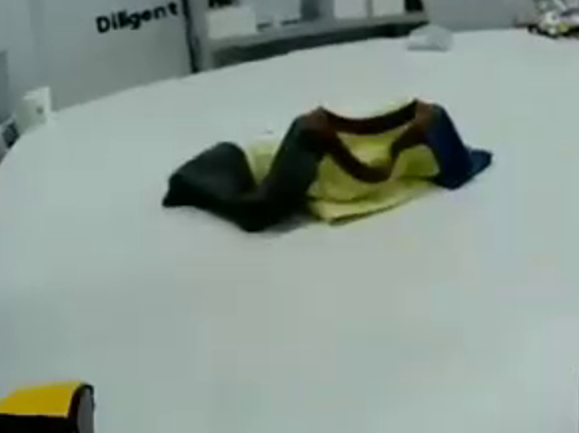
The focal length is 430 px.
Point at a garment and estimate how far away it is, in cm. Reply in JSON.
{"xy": [338, 168], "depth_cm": 38.7}
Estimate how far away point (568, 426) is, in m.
0.174
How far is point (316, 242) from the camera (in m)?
0.348
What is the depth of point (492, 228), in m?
0.342
